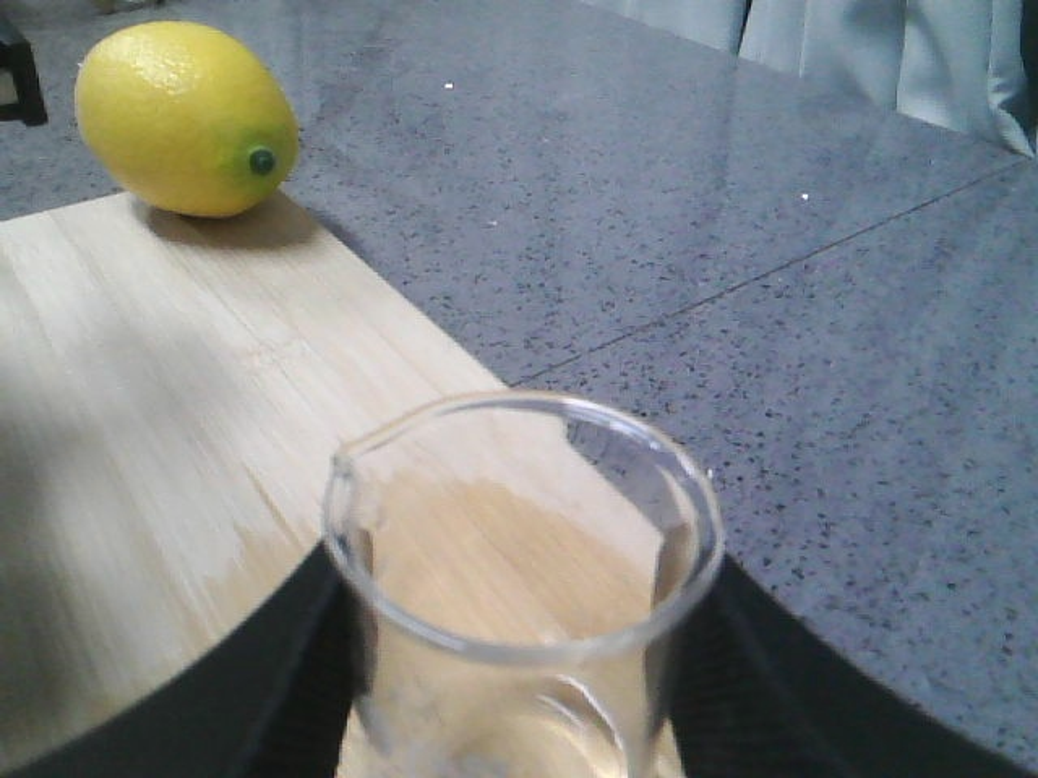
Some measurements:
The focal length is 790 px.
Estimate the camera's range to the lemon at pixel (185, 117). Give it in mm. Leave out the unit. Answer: 252
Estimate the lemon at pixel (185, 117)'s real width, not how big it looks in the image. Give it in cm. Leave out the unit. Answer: 6.3
